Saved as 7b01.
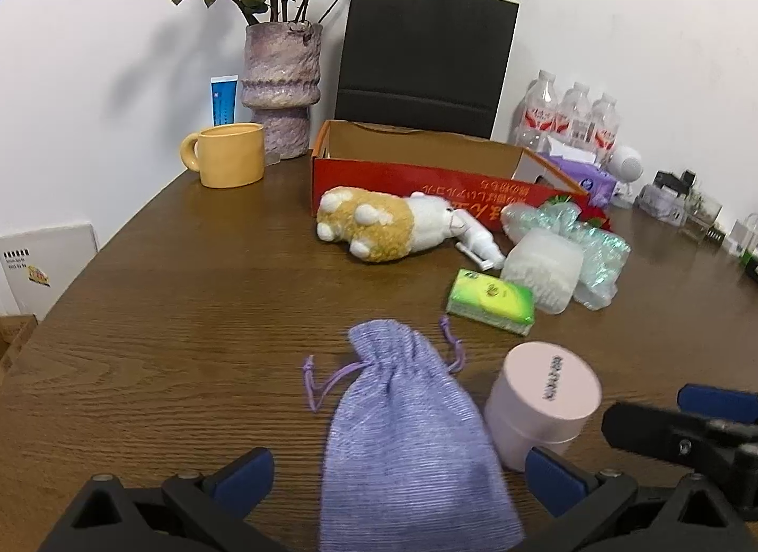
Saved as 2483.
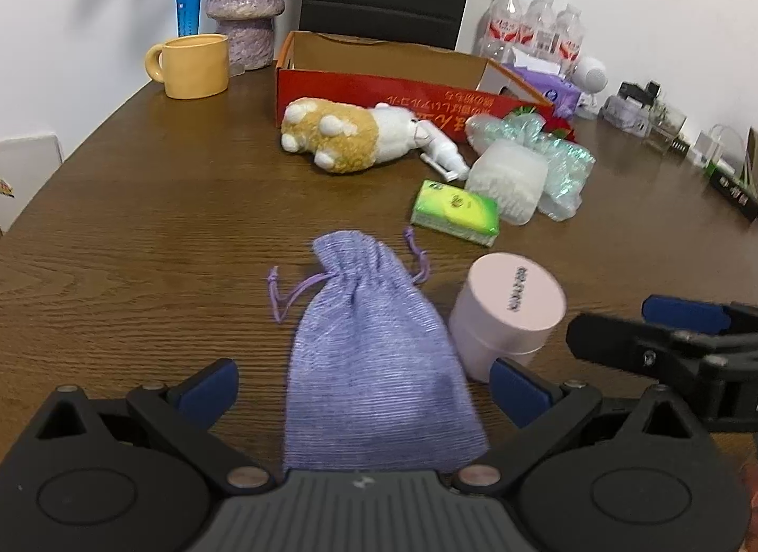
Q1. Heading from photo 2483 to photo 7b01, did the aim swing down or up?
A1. up

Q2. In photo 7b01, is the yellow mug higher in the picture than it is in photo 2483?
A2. no

